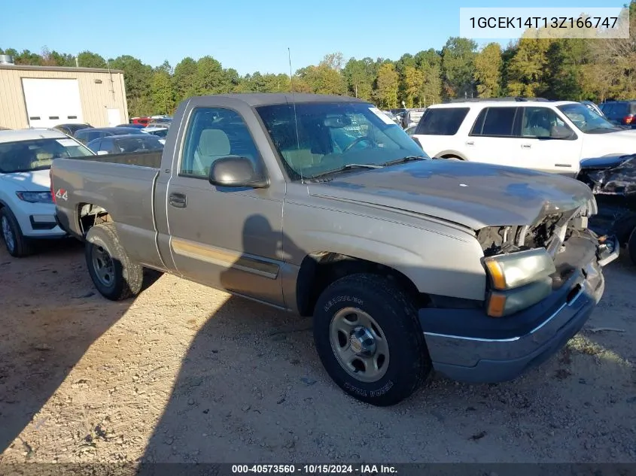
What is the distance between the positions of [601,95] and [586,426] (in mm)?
45871

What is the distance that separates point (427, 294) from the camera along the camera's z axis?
2.91m

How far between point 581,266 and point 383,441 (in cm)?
172

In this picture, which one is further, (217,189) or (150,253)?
(150,253)

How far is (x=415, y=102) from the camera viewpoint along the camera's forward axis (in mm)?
68125

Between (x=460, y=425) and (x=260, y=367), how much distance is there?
154cm

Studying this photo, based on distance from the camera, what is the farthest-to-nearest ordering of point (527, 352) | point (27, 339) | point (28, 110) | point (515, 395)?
point (28, 110) → point (27, 339) → point (515, 395) → point (527, 352)

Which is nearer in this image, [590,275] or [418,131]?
[590,275]

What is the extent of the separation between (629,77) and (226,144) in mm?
41530

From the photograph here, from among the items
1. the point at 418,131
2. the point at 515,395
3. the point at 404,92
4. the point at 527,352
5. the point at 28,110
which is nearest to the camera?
the point at 527,352

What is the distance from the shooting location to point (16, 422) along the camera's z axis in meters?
3.34

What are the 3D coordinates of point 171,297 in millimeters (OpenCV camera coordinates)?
(-1583, 641, 5457)

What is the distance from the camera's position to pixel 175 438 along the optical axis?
3105 mm

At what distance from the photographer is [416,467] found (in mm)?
2783

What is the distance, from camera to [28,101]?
3397cm

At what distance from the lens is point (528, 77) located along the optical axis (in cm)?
5172

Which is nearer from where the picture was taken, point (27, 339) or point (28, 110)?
point (27, 339)

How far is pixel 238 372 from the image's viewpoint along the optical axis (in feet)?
12.6

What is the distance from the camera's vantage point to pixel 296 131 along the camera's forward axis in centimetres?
385

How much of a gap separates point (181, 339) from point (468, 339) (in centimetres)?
264

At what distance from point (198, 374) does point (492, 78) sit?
60.5 meters

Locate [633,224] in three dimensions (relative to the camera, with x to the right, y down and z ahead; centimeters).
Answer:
(338, -15, 542)

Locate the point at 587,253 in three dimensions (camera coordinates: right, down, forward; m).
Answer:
(1.88, 0.11, 3.53)
